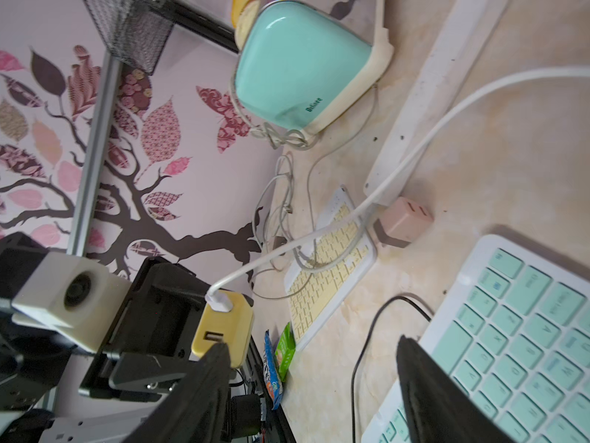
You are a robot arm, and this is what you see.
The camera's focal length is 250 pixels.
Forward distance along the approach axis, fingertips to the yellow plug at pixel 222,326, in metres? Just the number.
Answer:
0.053
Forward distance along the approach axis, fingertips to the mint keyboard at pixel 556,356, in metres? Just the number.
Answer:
0.040
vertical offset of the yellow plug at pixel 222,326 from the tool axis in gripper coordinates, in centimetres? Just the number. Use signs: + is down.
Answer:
4.9
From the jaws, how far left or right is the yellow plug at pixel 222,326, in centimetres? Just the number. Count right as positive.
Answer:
-6.0
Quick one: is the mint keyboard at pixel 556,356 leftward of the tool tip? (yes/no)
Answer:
No
